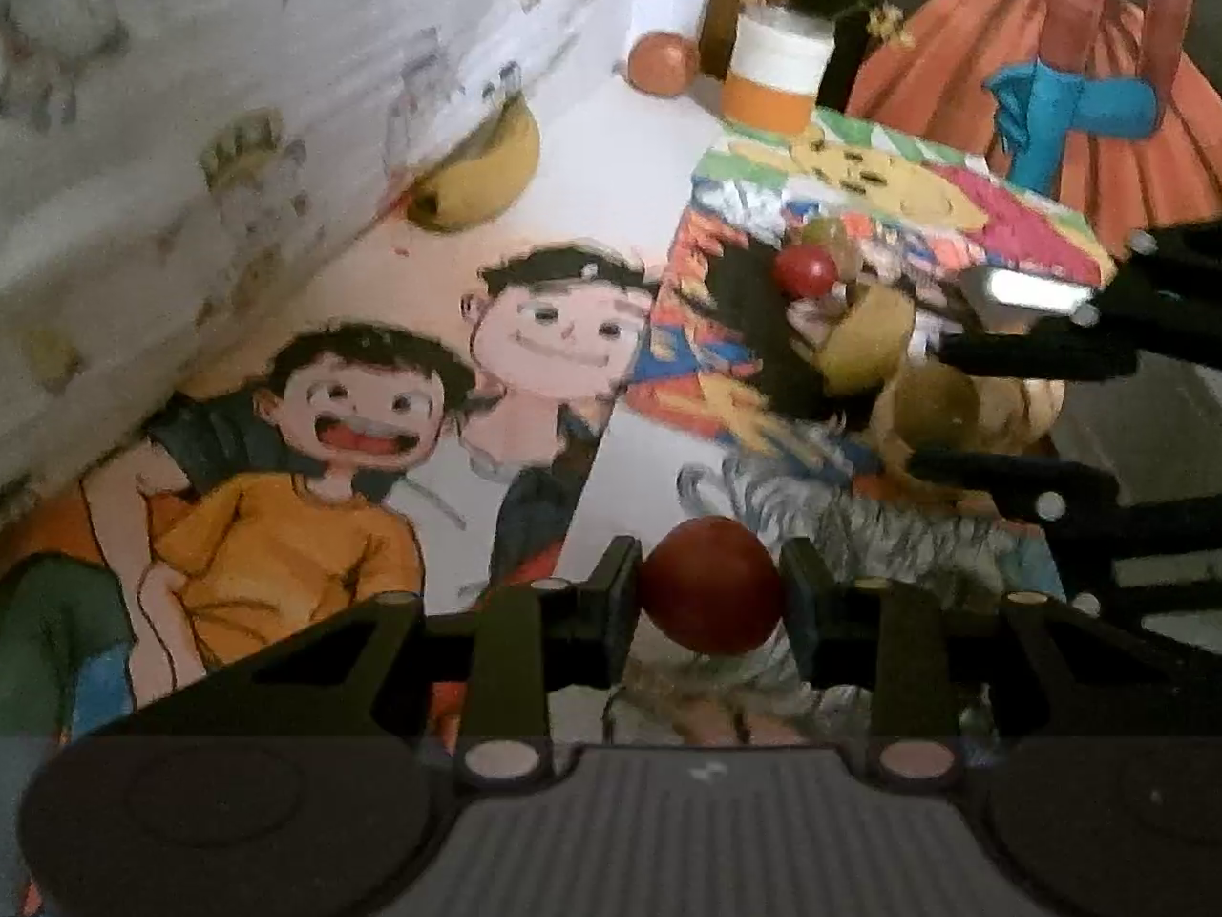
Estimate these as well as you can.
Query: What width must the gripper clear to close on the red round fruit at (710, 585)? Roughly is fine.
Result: approx. 31 millimeters
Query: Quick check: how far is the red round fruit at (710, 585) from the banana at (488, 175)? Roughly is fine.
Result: approx. 263 millimeters
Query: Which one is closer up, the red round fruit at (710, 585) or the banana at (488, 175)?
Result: the red round fruit
